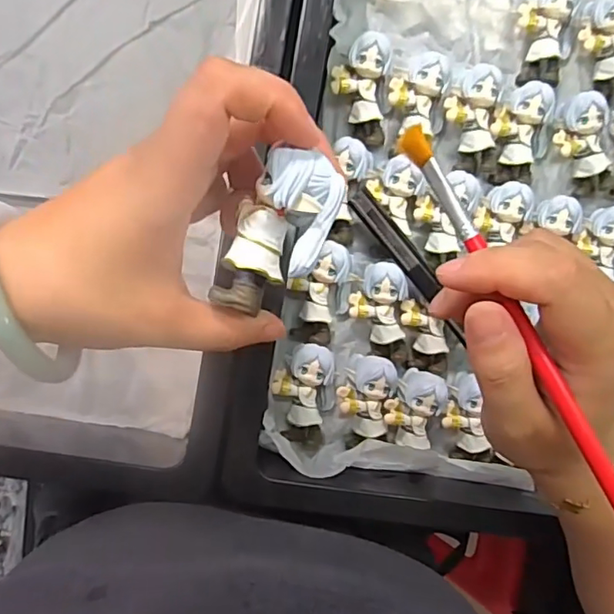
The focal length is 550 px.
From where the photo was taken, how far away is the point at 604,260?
1.196ft

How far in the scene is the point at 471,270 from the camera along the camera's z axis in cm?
18.2

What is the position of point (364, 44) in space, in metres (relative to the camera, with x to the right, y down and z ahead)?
(0.035, -0.153, 0.348)

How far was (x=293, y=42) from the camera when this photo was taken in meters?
0.310

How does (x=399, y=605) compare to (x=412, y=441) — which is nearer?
(x=399, y=605)

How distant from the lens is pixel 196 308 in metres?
0.193

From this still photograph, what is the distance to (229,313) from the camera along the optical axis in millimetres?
201

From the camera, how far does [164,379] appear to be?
367mm

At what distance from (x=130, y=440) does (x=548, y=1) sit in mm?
388

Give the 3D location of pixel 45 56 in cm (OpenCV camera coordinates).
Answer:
(-16.7, -15.5, 37.1)

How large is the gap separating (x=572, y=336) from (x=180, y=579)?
176 mm

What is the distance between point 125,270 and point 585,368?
0.504 feet

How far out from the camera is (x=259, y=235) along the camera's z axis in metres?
0.197

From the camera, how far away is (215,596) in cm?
21.4

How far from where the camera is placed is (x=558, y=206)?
1.181ft

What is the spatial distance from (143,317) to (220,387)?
4.53 inches

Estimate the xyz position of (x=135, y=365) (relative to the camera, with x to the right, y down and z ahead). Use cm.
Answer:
(-11.5, 4.2, 36.7)

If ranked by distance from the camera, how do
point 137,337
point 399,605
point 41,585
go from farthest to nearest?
1. point 399,605
2. point 41,585
3. point 137,337

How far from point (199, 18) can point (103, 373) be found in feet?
0.791

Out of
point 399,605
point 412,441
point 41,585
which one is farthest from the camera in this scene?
point 412,441

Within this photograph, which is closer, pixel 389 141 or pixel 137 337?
pixel 137 337

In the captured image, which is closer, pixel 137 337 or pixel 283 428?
pixel 137 337

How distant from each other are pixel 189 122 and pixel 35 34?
10.62 inches
